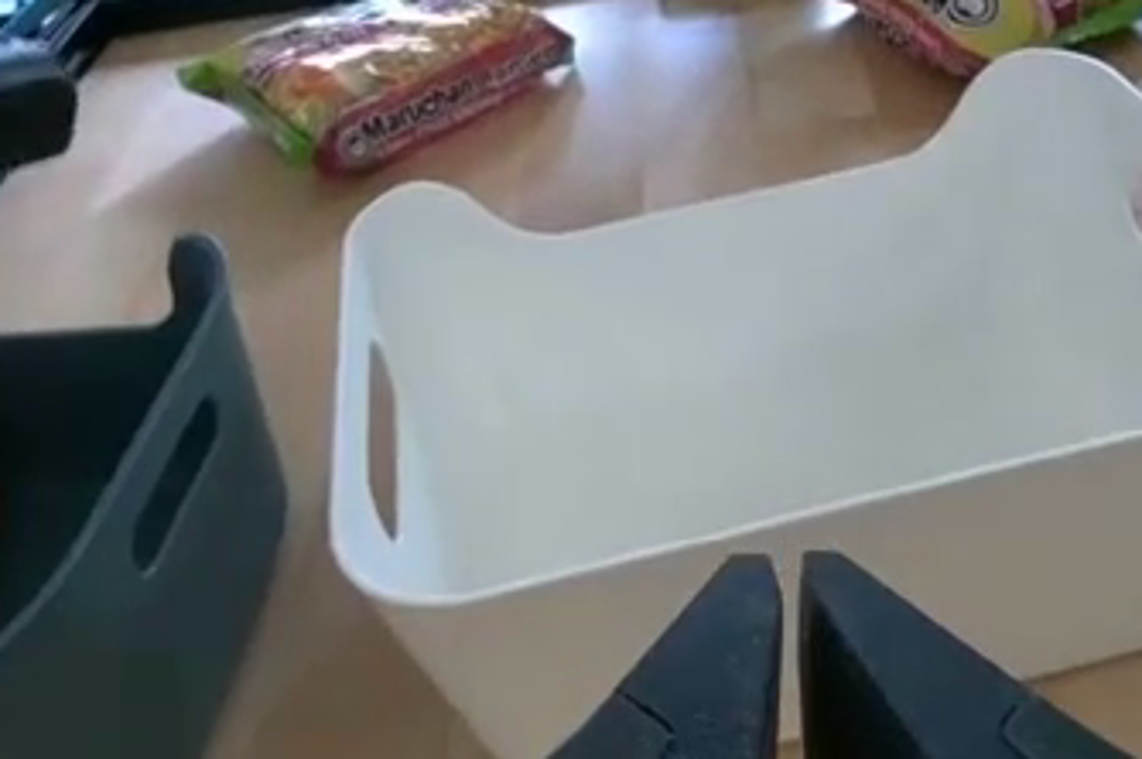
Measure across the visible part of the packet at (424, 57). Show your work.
Actual span ≈ 12.8 cm
Opposite edges: (255, 122), (539, 14)
Span in pixels = √((539 − 255)² + (122 − 14)²) = 304 px
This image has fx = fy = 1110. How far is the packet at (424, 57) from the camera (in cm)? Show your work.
Distance = focal length × actual span ÷ span in pixels = 1110 × 12.8 ÷ 304 = 46.7 cm
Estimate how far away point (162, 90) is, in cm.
53.6
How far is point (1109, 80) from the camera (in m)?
0.27
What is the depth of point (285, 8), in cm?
58.9
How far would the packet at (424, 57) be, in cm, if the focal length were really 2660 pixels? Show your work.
Distance = focal length × actual span ÷ span in pixels = 2660 × 12.8 ÷ 304 = 112.0 cm
